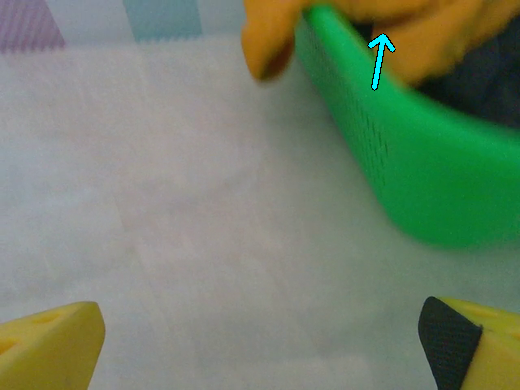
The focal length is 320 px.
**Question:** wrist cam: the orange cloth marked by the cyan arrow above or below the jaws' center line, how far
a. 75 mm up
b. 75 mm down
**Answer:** a

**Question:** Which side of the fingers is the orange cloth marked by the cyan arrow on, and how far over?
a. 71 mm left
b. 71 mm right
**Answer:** b

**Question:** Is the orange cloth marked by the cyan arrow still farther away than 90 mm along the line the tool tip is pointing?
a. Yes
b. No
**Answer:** a

